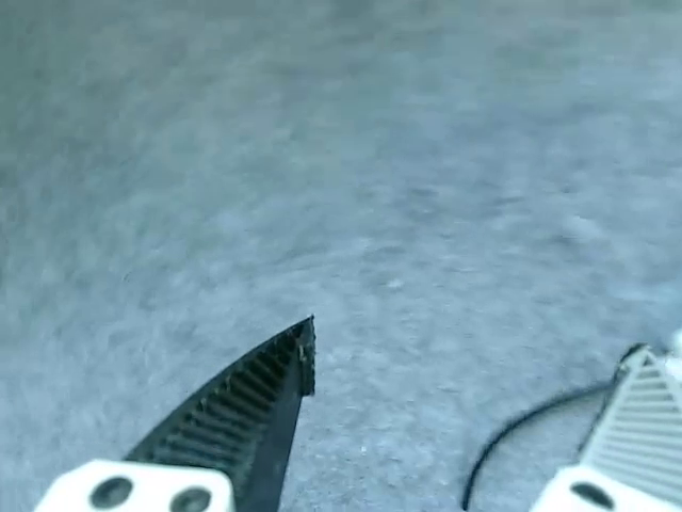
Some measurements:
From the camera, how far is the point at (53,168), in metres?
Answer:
Approx. 0.244m
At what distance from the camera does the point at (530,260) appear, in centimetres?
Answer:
Approx. 21.9cm
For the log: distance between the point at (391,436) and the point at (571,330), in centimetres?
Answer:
Approx. 10.4cm
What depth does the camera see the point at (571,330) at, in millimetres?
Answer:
Approx. 224mm
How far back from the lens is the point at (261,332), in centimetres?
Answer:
Approx. 24.7cm
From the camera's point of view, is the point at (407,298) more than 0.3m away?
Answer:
No
